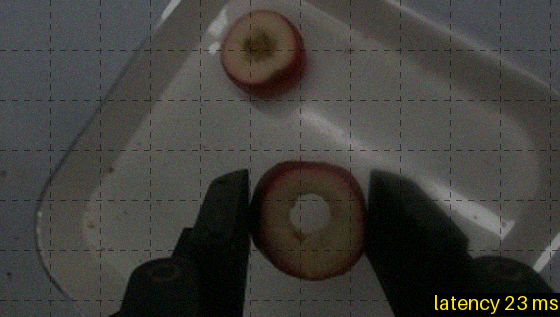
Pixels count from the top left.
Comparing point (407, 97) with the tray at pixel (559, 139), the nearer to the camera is the tray at pixel (559, 139).
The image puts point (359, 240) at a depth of 3 in.
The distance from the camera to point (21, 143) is 8 in.
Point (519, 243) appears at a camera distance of 5 in.
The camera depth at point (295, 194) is 3 in.
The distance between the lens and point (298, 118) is 6 in.
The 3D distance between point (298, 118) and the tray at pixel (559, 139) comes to 3 in.
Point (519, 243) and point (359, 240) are 3 in apart.
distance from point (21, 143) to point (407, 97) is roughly 7 in
